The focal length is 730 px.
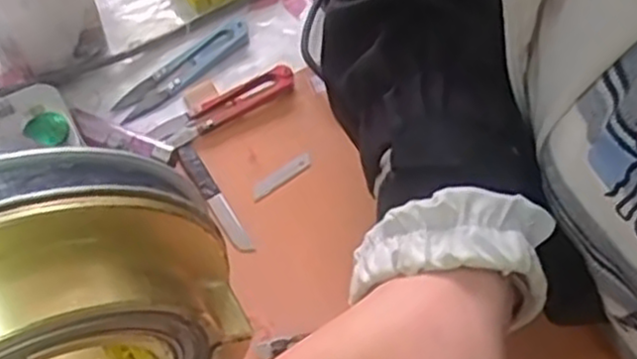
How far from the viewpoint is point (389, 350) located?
22.3 centimetres

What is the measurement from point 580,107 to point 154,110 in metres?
0.273

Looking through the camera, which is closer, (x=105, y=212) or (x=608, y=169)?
(x=105, y=212)

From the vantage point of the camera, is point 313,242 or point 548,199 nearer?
point 548,199

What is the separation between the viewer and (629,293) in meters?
0.258

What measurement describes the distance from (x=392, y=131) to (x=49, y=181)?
15.0cm

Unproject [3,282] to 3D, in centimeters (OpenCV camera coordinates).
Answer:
(-7.7, 2.5, 17.5)

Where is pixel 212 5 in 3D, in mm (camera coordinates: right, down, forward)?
(-72, -118, 494)

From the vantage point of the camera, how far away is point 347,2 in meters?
0.327

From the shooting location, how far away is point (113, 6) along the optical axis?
491 mm

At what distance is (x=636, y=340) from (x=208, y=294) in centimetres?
16.3

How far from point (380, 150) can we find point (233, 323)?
0.107 m

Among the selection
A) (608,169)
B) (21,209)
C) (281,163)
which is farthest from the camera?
(281,163)

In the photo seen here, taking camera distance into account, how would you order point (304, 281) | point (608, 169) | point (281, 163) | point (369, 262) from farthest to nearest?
1. point (281, 163)
2. point (304, 281)
3. point (369, 262)
4. point (608, 169)

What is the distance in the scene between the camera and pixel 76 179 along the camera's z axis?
0.593ft

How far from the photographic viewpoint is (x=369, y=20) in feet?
1.036

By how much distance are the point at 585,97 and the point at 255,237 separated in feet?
0.652

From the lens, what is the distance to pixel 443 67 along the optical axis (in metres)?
0.292

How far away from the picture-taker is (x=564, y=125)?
10.10 inches

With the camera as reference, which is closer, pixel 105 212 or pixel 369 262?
pixel 105 212

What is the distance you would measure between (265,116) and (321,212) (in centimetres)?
7.7

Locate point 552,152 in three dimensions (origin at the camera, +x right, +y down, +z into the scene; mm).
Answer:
(84, -10, 264)

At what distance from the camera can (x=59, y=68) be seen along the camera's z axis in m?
0.444
